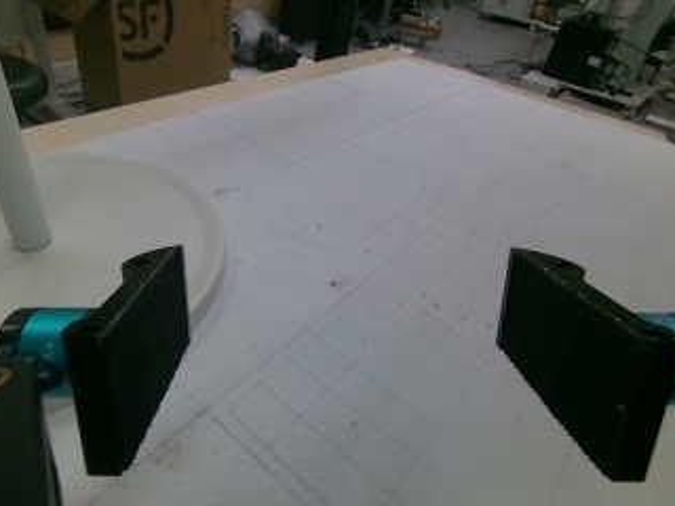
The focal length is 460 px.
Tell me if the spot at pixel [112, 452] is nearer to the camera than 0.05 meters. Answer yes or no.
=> no
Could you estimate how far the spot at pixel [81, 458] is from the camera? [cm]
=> roughly 16 centimeters
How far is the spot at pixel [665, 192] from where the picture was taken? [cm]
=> roughly 44 centimeters
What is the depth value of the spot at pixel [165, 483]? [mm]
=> roughly 163 millimeters
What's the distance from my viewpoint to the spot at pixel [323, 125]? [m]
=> roughly 0.45 meters
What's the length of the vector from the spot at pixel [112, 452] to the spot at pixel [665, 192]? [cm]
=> roughly 51 centimeters
